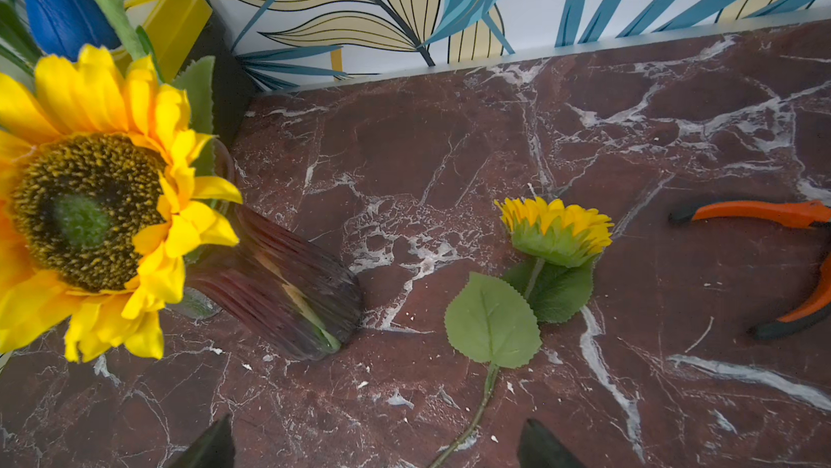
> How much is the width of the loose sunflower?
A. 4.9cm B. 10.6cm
A
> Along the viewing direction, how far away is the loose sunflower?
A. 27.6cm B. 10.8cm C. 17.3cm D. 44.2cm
A
